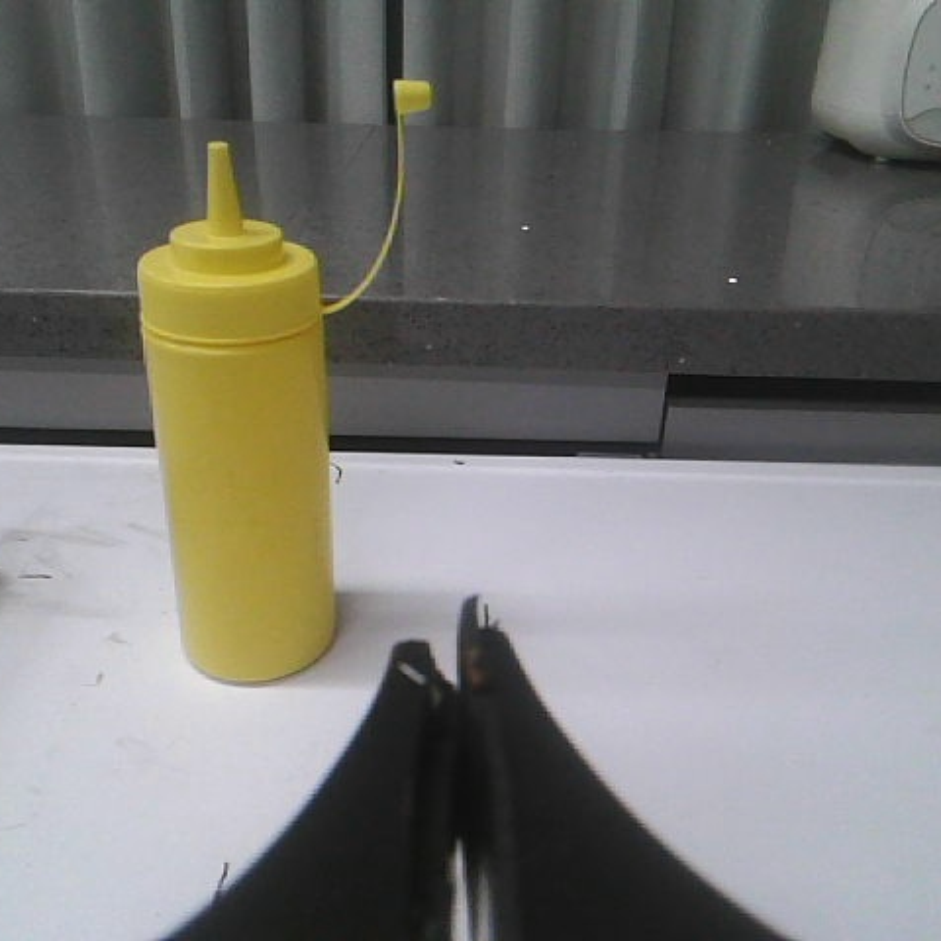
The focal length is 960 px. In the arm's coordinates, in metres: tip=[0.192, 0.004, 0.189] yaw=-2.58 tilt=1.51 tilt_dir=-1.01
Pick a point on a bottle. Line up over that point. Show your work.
Bottle: pixel (234, 312)
Spot straight below the gripper: below the picture
Error right in the picture ≈ -0.068 m
Error up in the picture ≈ 0.206 m
Picture right, in the arm's axes = (cos(yaw), sin(yaw)) = (cos(-2.58), sin(-2.58)) = (-0.846, -0.533)
Picture up, in the arm's axes = (-sin(yaw), cos(yaw)) = (0.533, -0.846)
Move = error right × picture right + error up × picture up = -0.068 × (-0.846, -0.533) + 0.206 × (0.533, -0.846) = (0.167, -0.138) m
Goal = tip + move = (0.192, 0.004) + (0.167, -0.138) = (0.359, -0.134) m
Distance to move = √(0.167² + (-0.138)²) = 0.217 m
Lined up before moving (within 0.02 m)? 0.217 ≥ 0.02, so no
